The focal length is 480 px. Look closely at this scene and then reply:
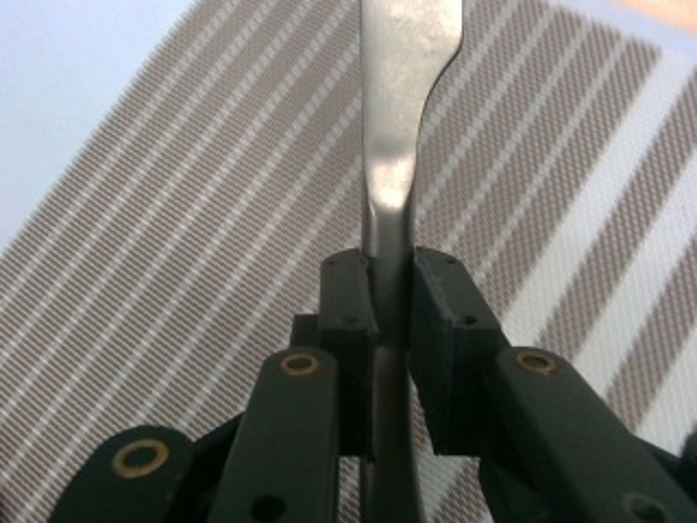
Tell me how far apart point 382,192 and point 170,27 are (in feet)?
0.430

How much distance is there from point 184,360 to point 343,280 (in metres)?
0.080

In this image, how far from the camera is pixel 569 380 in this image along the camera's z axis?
0.219ft

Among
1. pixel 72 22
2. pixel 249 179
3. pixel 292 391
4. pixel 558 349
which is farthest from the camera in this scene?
pixel 72 22

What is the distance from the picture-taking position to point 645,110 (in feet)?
0.496

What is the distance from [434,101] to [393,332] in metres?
0.092

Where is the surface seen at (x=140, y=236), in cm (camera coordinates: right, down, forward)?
(-7.0, -0.8, 15.8)

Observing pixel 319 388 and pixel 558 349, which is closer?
pixel 319 388

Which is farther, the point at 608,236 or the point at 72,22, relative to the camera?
the point at 72,22

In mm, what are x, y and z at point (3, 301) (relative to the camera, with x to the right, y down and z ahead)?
(-116, 14, 157)

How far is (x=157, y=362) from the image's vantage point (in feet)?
0.484

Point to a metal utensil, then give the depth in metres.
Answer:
(393,131), 0.094 metres

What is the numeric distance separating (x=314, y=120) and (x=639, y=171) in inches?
4.12

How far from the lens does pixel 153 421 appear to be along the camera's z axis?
14.4 cm

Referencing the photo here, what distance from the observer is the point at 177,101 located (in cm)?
16.8

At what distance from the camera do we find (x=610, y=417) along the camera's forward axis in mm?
59

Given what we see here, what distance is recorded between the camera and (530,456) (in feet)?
0.188

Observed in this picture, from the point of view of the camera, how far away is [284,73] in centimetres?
16.7
